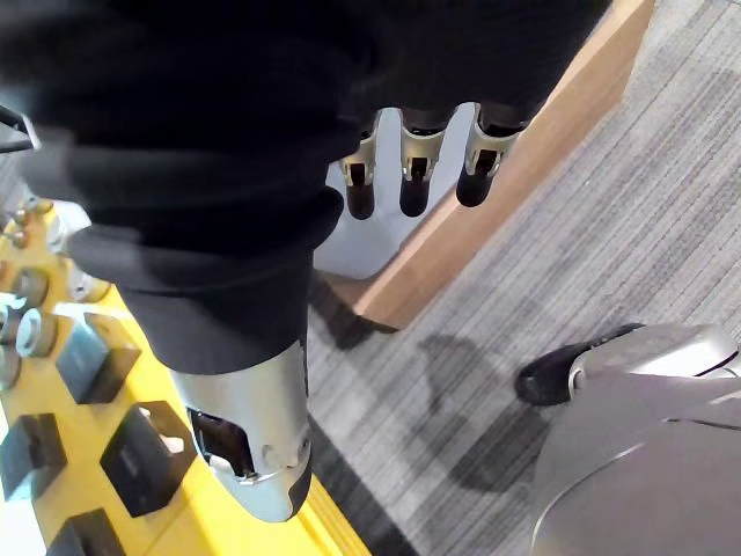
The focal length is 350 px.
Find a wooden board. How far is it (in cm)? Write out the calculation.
Position in the image: (454, 232)
Opposite edges: (354, 311), (642, 39)
Span in the image = sqrt((642 - 354)^2 + (311 - 39)^2) = 396 px
True span: about 52.8 cm
Distance = focal length * true span / span in the image = 350 * 52.8 / 396 = 46.7 cm
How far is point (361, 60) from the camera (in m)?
0.052
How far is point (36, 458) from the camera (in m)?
0.562
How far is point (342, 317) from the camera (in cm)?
68.4
